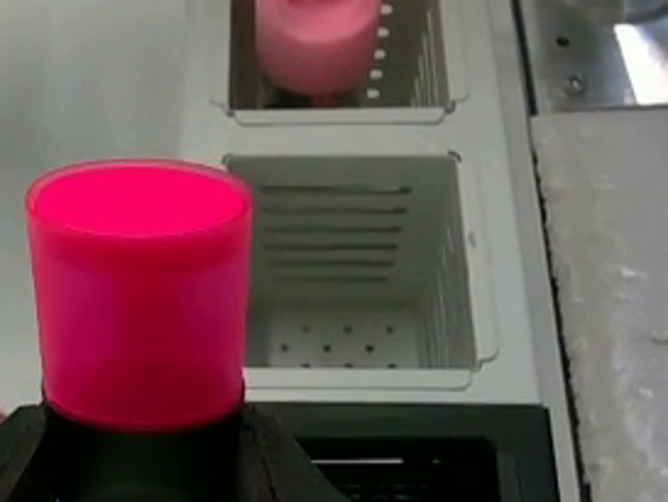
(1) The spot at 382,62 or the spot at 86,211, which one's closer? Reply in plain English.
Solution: Between the spot at 86,211 and the spot at 382,62, the one that comes first in depth is the spot at 86,211.
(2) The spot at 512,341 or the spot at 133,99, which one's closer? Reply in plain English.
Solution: Between the spot at 133,99 and the spot at 512,341, the one that comes first in depth is the spot at 512,341.
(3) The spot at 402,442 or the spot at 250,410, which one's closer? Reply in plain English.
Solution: Between the spot at 250,410 and the spot at 402,442, the one that comes first in depth is the spot at 250,410.
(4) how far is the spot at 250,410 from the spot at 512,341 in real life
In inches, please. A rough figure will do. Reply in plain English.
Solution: A string stretched from the spot at 512,341 to the spot at 250,410 would measure 6 in.
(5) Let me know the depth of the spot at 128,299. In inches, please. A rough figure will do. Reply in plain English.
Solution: The depth of the spot at 128,299 is 4 in.
